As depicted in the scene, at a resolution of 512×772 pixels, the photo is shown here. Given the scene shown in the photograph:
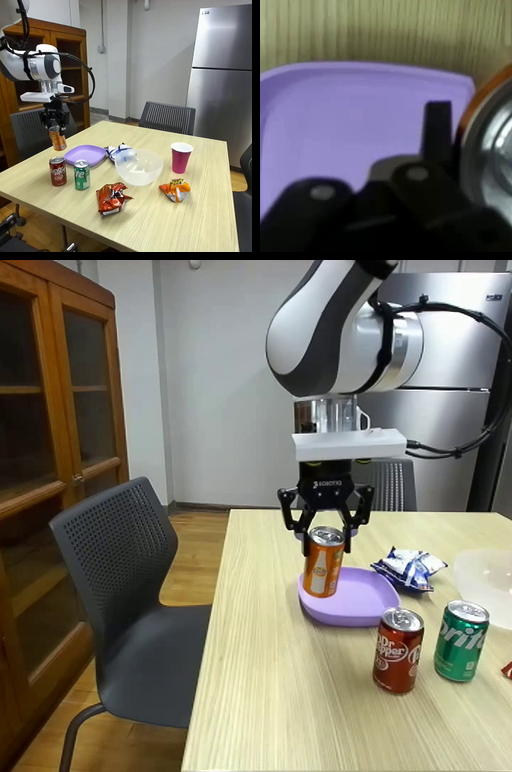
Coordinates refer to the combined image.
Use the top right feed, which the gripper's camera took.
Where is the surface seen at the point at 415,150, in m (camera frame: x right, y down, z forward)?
(0.017, 0.013, 0.343)

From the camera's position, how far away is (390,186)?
124mm

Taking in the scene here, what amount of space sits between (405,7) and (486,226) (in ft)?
0.763

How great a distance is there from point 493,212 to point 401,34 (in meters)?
0.229

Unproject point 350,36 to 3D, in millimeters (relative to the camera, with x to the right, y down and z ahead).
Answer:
(-19, -49, 329)

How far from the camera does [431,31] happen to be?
32.0 cm

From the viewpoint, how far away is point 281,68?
30.8cm

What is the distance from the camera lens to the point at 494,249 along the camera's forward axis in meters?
0.094

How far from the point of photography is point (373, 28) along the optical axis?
32.5cm

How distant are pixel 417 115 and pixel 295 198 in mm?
222

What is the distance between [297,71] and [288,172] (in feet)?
0.231

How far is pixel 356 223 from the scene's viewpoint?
0.119 m

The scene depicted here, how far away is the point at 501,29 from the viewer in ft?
1.031

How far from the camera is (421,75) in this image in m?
0.315
